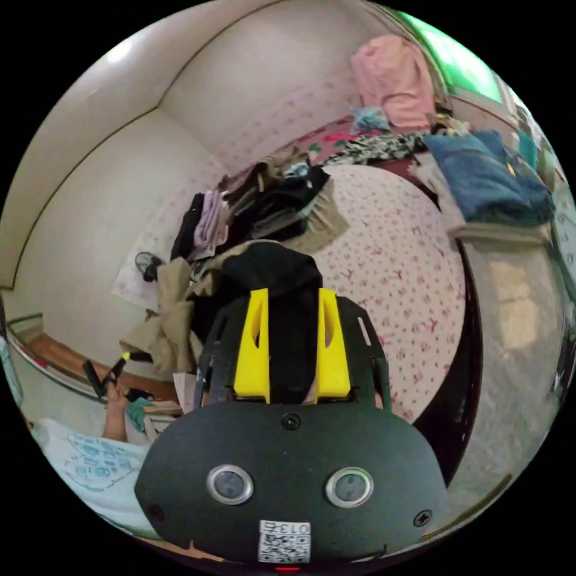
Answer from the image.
The camera is separated from the surface at <353, 154> by 73 cm.
The surface at <427, 207> appears at a camera distance of 32 cm.
From where the picture was taken, the surface at <200, 203> is about 66 cm away.
Comparing how far the surface at <404, 235> and the surface at <323, 186> are from the camera, the farther is the surface at <323, 186>.
Judging by eye, the surface at <260, 176> is 40 cm from the camera.
The surface at <353, 154> and the surface at <200, 203> sit about 88 cm from each other.
